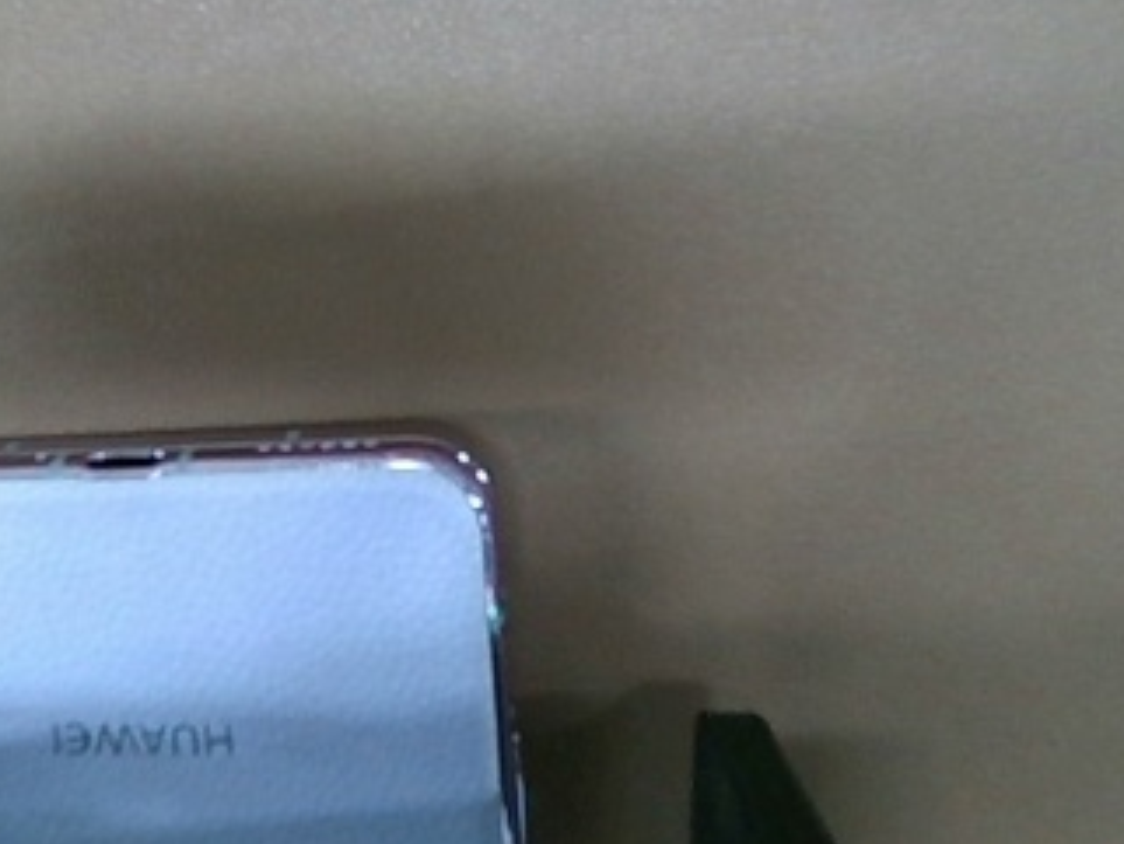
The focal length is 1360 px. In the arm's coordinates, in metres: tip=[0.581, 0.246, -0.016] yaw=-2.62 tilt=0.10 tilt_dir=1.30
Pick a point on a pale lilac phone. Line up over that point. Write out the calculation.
Pale lilac phone: pixel (155, 723)
Spot straight below the gripper: (297, 742)
Offset right in the image ≈ -0.012 m
Offset up in the image ≈ 0.014 m
Image right, in the arm's axes = (cos(yaw), sin(yaw)) = (cos(-2.62), sin(-2.62)) = (-0.867, -0.498)
Image up, in the arm's axes = (-sin(yaw), cos(yaw)) = (0.498, -0.867)
Move = offset right × image right + offset up × image up = -0.012 × (-0.867, -0.498) + 0.014 × (0.498, -0.867) = (0.017, -0.006) m
New position = tip + move = (0.581, 0.246) + (0.017, -0.006) = (0.598, 0.240) m
Distance to move = √(0.017² + (-0.006)²) = 0.018 m
Lined up to begin with (within 0.02 m)? 0.018 < 0.02, so yes
